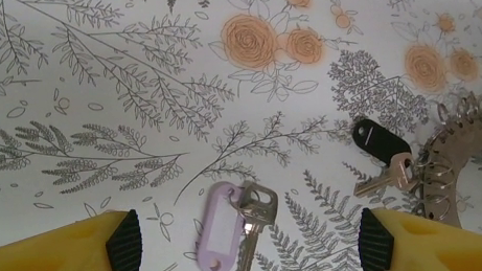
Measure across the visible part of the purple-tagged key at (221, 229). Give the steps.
True span ≈ 2.2 cm
Endpoints: (203, 226), (241, 233)
Apparent span = √((241 − 203)² + (233 − 226)²) = 39 px
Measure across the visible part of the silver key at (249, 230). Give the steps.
True span ≈ 4.4 cm
Endpoints: (239, 263), (265, 187)
Apparent span = √((265 − 239)² + (263 − 187)²) = 80 px
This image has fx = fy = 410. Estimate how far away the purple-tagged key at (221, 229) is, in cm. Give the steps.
Depth = focal length × true span ÷ apparent span = 410 × 2.2 ÷ 39 = 23.1 cm
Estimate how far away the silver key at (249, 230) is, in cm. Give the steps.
Depth = focal length × true span ÷ apparent span = 410 × 4.4 ÷ 80 = 22.6 cm
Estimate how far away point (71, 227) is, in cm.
8.1
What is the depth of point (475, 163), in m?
0.304
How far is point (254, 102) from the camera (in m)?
0.261
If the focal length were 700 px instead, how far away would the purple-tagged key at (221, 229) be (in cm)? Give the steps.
Depth = focal length × true span ÷ apparent span = 700 × 2.2 ÷ 39 = 39.5 cm
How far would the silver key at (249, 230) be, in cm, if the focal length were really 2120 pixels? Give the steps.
Depth = focal length × true span ÷ apparent span = 2120 × 4.4 ÷ 80 = 116.6 cm
